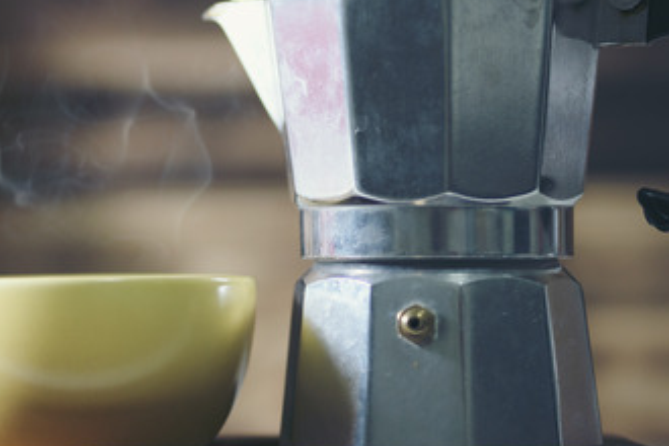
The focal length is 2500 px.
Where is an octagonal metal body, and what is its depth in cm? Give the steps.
Location: (436, 88)
Opposite edges: (278, 84), (590, 96)
Size in the image = √((590 - 278)² + (96 - 84)²) = 312 px
Real size ≈ 9.1 cm
Depth = focal length · real size / size in the image = 2500 · 9.1 / 312 = 72.9 cm
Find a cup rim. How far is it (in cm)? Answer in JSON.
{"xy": [82, 280], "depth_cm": 70.7}
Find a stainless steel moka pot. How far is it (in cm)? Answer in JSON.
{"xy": [465, 177], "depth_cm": 72.1}
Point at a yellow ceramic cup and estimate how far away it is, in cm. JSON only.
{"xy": [53, 359], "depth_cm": 70.6}
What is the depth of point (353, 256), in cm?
72.4
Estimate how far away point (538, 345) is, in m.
0.712
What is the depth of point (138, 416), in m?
0.713
